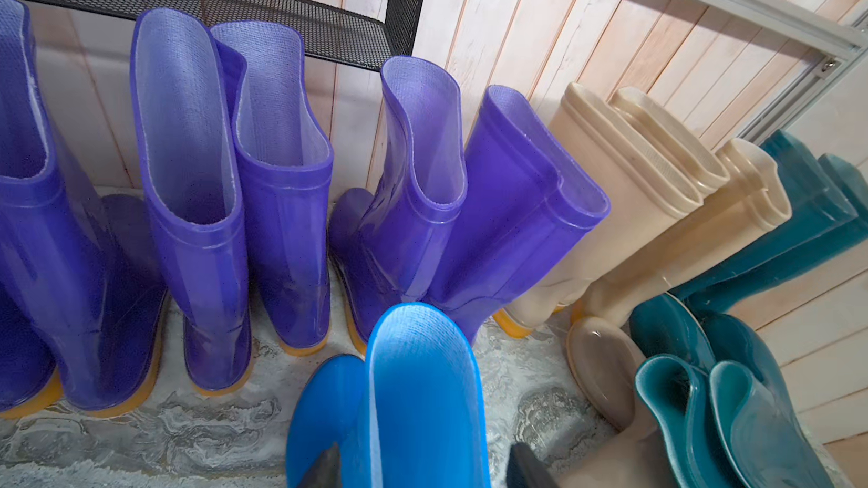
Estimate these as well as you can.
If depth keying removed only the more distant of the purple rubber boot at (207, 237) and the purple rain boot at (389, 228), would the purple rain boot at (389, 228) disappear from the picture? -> yes
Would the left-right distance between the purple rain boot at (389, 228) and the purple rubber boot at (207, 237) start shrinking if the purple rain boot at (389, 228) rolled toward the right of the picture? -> no
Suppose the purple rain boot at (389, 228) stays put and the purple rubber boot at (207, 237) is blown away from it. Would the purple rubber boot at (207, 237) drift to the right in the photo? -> no
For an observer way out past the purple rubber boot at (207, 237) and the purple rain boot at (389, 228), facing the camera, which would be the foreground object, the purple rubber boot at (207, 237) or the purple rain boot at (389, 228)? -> the purple rain boot
